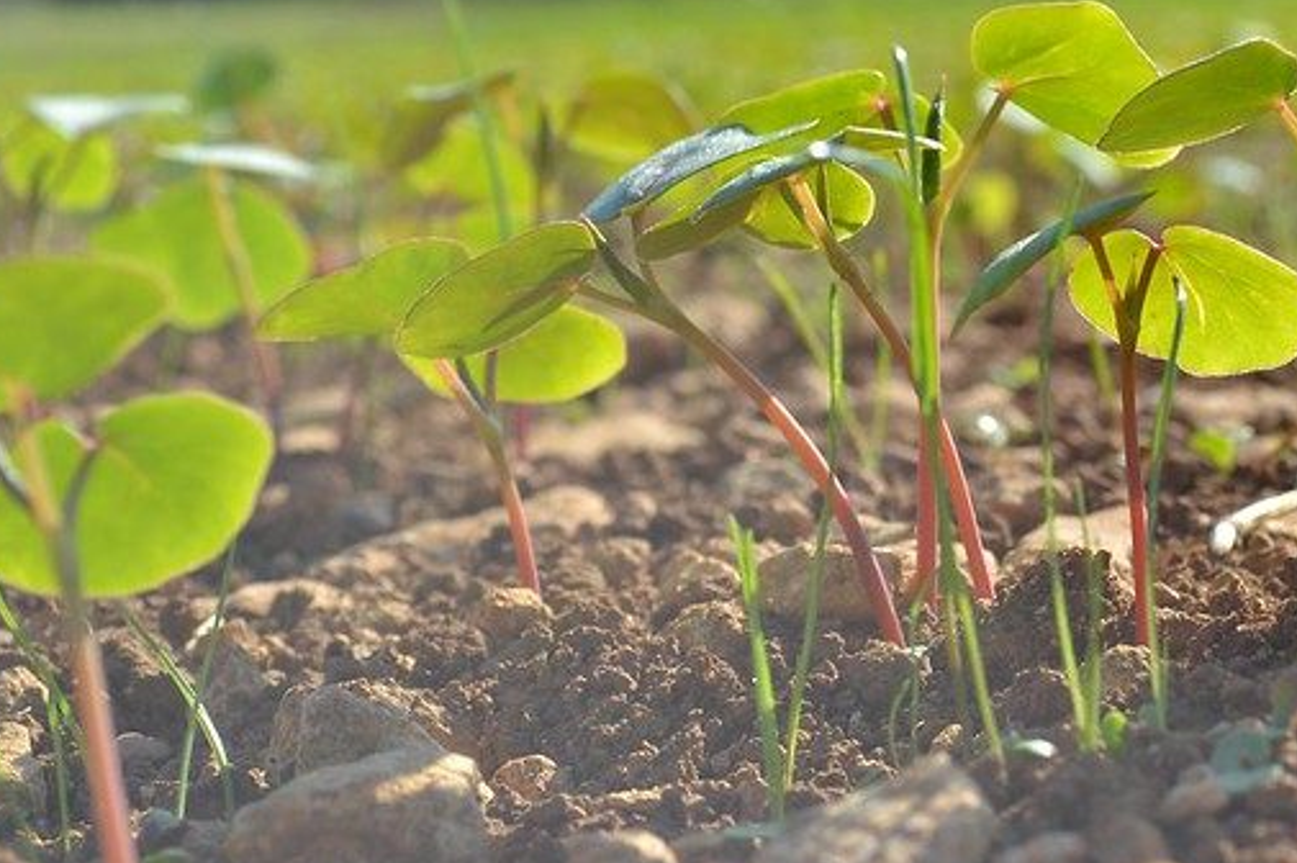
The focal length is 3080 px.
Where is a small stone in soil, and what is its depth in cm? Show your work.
Pixel: (368, 830)
Edges: (224, 848), (484, 815)
Size in pixels = sqrt((484 - 224)^2 + (848 - 815)^2) = 262 px
Real size ≈ 2.3 cm
Depth = focal length * real size / size in pixels = 3080 * 2.3 / 262 = 27.0 cm
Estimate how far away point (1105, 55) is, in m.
0.306
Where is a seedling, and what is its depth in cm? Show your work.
Pixel: (823, 224)
Edges: (776, 96), (987, 594)
Size in pixels = sqrt((987 - 776)^2 + (594 - 96)^2) = 541 px
Real size ≈ 5.3 cm
Depth = focal length * real size / size in pixels = 3080 * 5.3 / 541 = 30.2 cm
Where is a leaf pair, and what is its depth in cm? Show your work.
Pixel: (471, 312)
Edges: (265, 314), (620, 330)
Size in pixels = sqrt((620 - 265)^2 + (330 - 314)^2) = 355 px
Real size ≈ 3.5 cm
Depth = focal length * real size / size in pixels = 3080 * 3.5 / 355 = 30.4 cm
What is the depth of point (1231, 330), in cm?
31.8
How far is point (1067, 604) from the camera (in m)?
0.313
